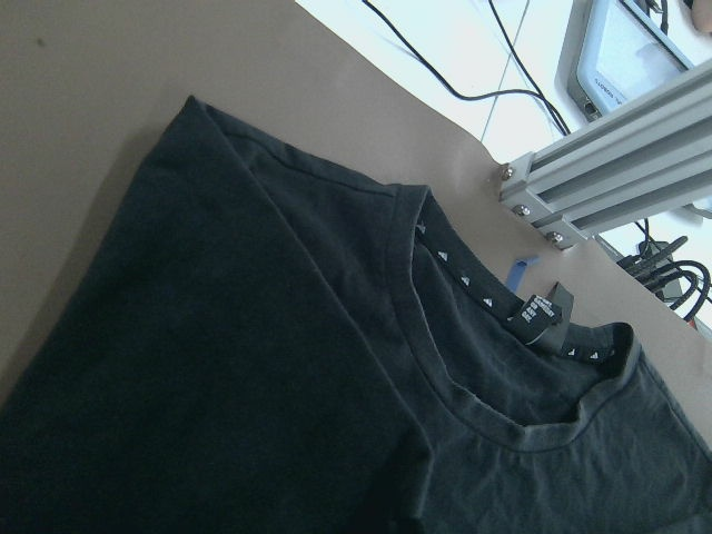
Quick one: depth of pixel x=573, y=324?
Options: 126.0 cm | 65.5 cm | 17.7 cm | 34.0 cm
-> 34.0 cm
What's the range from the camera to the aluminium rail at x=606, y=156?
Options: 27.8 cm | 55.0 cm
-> 27.8 cm
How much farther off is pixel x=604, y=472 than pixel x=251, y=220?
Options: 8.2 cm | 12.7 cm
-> 8.2 cm
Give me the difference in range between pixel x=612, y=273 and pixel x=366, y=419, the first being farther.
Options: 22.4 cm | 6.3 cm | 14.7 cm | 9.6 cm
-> 14.7 cm
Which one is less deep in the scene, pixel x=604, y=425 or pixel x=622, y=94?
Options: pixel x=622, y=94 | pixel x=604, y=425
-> pixel x=604, y=425
